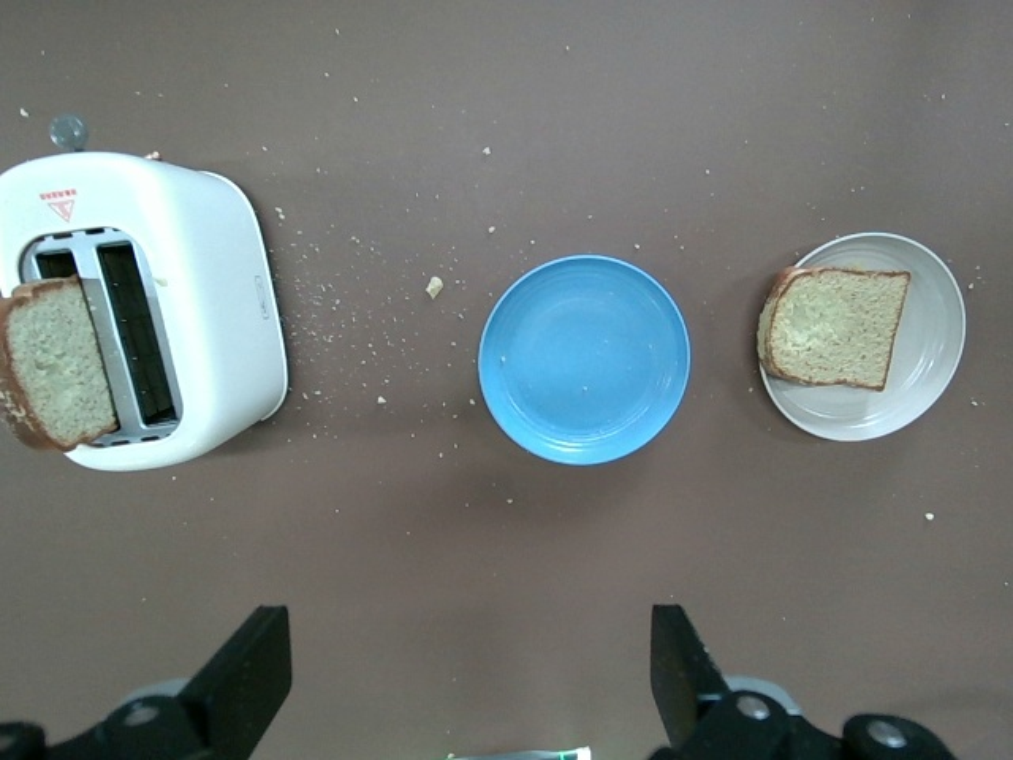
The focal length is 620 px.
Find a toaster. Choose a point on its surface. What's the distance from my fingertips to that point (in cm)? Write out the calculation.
Where the fingertips would meet: pixel (473, 618), depth ≈ 16.4 cm
Toaster: pixel (160, 238), depth ≈ 41.0 cm
Ahead = object depth - fingertip depth = 41.0 - 16.4 = 24.6 cm
Right of the fingertips ≈ -22.6 cm
Down from the fingertips ≈ -16.2 cm
Straight-line distance = sqrt(ahead^2 + right^2 + down^2) = sqrt(24.6^2 + (-22.6)^2 + (-16.2)^2) = 37.1 cm
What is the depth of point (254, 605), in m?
0.644
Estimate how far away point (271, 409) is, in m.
0.566
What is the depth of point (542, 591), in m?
0.646
